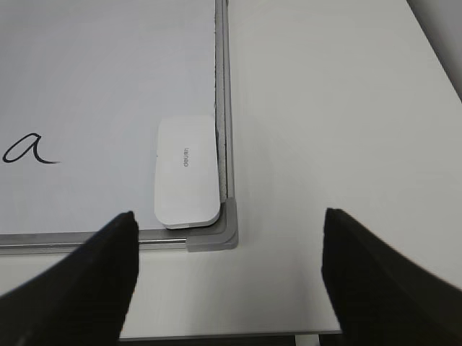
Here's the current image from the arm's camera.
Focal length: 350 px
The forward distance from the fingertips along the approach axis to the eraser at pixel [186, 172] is 179 mm.
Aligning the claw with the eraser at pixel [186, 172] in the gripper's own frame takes 34 mm left and 65 mm down.
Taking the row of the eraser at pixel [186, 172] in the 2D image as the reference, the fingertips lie below it.
